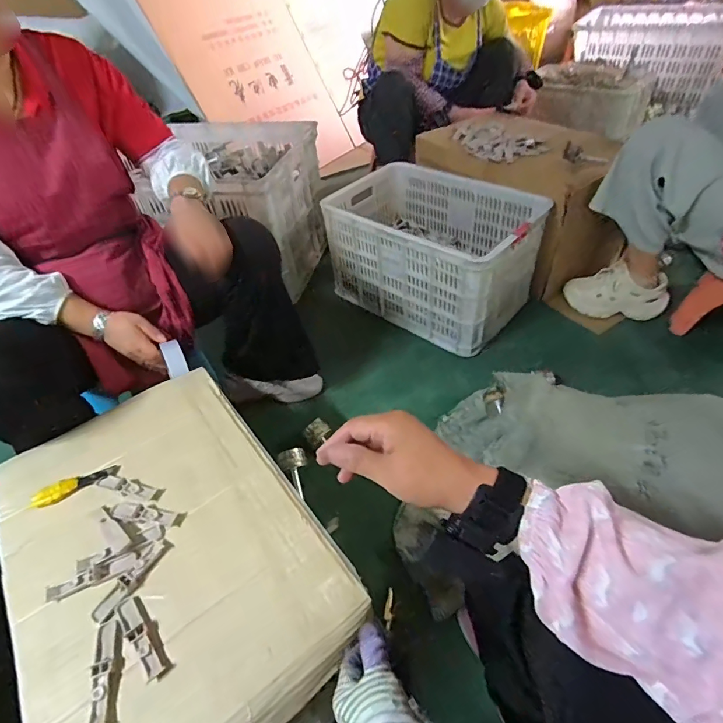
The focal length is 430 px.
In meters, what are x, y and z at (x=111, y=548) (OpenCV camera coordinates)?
(-0.315, 0.236, 0.539)

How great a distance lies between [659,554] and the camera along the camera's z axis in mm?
269

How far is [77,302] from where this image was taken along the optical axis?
778 millimetres

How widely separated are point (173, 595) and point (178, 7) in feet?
6.426

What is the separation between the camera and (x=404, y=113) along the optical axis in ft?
4.736

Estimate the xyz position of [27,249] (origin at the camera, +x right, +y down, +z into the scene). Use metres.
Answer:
(-0.595, -0.199, 0.760)

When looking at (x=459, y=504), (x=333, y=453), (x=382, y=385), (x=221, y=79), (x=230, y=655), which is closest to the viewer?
(x=459, y=504)

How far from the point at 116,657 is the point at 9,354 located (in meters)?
0.505

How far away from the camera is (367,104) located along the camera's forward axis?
5.288ft

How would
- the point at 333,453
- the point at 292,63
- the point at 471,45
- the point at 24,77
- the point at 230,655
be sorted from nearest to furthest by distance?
the point at 333,453 < the point at 230,655 < the point at 24,77 < the point at 471,45 < the point at 292,63

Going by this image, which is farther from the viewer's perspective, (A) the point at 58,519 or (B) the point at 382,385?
(B) the point at 382,385

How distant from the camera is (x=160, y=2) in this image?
153.6 centimetres

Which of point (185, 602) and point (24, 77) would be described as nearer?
point (185, 602)

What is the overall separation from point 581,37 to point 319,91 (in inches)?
51.38

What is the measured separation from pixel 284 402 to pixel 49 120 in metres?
0.697

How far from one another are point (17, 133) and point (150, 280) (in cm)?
30.1

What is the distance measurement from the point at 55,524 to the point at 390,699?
1.583 ft

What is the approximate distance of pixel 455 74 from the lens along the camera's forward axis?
56.64 inches

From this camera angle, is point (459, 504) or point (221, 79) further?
point (221, 79)

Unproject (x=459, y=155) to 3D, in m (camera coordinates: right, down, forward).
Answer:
(0.303, -0.639, 1.324)

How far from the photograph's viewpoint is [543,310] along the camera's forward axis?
1.247m

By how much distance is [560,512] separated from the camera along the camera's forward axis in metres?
0.300

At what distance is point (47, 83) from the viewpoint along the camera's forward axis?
71.8 centimetres
